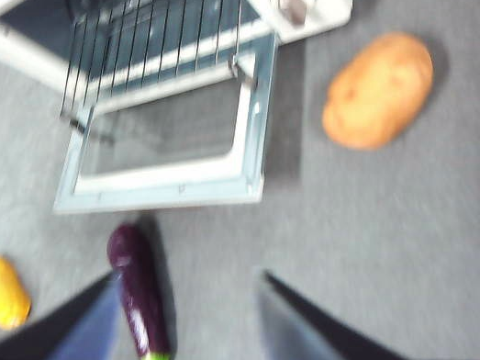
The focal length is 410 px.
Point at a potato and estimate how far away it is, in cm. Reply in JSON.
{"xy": [377, 91], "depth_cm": 30.5}
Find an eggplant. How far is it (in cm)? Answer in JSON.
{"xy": [139, 301], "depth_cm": 42.1}
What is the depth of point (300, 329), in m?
0.096
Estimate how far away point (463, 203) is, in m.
0.302
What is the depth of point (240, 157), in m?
0.372
